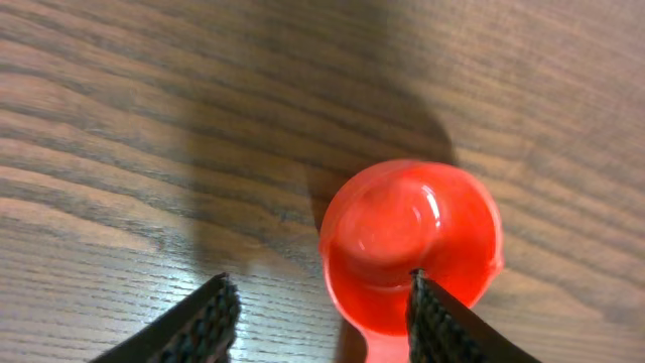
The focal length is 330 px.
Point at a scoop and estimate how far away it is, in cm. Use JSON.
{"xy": [410, 220], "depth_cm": 13.6}
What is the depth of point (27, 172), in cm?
11.9
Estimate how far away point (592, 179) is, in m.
0.165
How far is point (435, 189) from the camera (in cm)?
12.8
